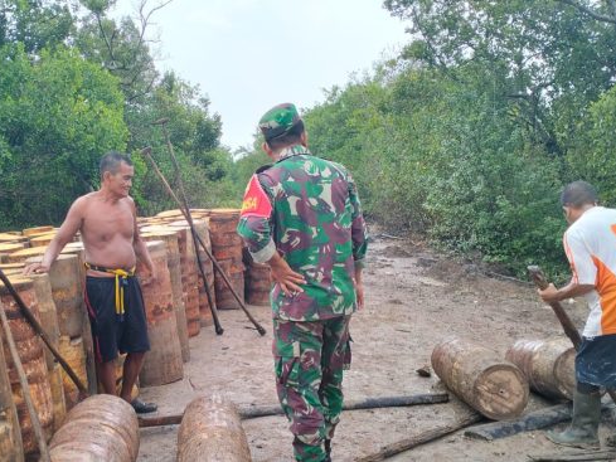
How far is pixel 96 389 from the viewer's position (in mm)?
4548

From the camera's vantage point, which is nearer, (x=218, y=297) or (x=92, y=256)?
(x=92, y=256)

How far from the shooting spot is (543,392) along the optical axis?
4821 millimetres

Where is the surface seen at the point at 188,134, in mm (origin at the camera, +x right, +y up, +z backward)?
(-4499, 3645, -21658)

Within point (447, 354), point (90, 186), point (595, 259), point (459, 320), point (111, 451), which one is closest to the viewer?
point (111, 451)

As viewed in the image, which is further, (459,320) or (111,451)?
(459,320)

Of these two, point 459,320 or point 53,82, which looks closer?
point 459,320

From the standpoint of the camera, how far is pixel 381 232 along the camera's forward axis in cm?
1795

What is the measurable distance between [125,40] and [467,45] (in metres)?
12.6

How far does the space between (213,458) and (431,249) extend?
1151cm

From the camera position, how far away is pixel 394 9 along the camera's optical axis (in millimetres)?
14546

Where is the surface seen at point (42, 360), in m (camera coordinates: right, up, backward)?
(-1.64, -0.80, -3.49)

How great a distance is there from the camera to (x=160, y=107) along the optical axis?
20169mm

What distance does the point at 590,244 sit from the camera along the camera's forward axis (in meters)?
3.88

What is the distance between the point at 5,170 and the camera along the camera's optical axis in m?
12.4

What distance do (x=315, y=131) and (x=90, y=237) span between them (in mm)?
33302

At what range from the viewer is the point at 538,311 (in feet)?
28.2

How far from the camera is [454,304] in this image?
358 inches

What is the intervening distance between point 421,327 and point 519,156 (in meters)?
5.81

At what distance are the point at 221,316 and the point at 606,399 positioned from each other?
4781 mm

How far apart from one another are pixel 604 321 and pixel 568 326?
0.45 metres

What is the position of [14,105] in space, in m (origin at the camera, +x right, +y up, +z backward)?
(-5.89, 2.53, -11.33)

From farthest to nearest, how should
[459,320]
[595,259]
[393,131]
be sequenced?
1. [393,131]
2. [459,320]
3. [595,259]
